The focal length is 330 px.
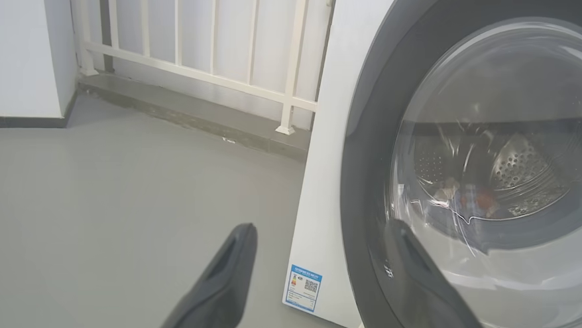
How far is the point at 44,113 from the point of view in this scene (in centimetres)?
124.1

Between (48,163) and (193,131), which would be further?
(193,131)

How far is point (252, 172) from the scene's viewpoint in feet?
3.866

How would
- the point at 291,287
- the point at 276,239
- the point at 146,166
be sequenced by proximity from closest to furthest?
the point at 291,287 < the point at 276,239 < the point at 146,166

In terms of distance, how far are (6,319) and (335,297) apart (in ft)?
1.887

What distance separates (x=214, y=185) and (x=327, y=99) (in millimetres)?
680

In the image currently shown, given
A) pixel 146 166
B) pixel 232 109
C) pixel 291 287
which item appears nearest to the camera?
pixel 291 287

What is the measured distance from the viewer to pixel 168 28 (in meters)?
1.342

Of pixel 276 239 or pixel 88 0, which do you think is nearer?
pixel 276 239

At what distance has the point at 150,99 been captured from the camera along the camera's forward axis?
1.450m

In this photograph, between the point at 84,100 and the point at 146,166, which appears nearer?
the point at 146,166

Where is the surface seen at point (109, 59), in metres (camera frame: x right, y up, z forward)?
(-0.808, 0.468, 1.547)

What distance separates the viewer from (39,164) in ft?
3.499

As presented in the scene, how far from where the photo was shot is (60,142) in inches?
47.94

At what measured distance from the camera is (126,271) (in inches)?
28.30

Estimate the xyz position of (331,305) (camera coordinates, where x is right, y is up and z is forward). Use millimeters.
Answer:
(78, -275, 619)

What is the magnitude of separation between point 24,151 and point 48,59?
32.2cm

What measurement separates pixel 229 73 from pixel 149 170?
1.599 feet

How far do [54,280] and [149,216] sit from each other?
0.258m

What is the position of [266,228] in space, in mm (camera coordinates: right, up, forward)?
(-67, -179, 913)

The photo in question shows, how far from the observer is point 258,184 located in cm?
111.5

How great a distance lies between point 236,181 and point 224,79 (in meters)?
0.457

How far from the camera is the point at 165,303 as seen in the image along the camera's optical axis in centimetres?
65.7
